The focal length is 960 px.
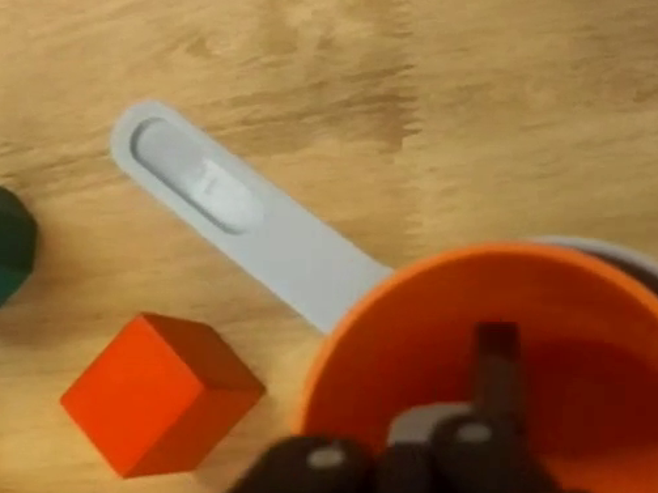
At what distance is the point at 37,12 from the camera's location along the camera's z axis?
0.324 metres

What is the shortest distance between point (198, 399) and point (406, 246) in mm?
68

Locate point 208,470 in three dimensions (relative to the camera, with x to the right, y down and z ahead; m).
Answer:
(-0.032, 0.062, 0.273)

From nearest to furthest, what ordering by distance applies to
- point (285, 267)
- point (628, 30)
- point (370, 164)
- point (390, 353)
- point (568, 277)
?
point (568, 277)
point (390, 353)
point (285, 267)
point (628, 30)
point (370, 164)

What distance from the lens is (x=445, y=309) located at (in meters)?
0.182

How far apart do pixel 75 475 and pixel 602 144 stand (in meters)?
0.176

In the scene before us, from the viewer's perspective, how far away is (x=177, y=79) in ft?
0.984

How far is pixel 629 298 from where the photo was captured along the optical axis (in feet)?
0.507

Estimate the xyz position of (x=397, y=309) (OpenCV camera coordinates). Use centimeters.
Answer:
(1.3, 1.2, 17.5)

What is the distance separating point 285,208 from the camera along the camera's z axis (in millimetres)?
213

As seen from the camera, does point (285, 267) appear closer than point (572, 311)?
No

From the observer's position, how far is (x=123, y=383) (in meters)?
0.249

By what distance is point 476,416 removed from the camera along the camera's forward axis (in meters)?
0.125

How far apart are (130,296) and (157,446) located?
0.060 metres

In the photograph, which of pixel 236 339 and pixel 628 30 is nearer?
pixel 628 30

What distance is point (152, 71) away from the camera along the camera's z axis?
0.997ft

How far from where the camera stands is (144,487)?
0.280 m

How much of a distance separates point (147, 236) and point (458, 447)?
0.190m

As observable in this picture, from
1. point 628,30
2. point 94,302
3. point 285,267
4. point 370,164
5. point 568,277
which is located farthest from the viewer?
point 94,302

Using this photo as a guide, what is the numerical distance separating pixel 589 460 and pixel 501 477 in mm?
127

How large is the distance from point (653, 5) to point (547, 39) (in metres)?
0.030

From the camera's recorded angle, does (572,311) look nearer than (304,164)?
Yes

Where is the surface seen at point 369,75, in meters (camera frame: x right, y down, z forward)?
(0.012, -0.049, 0.276)
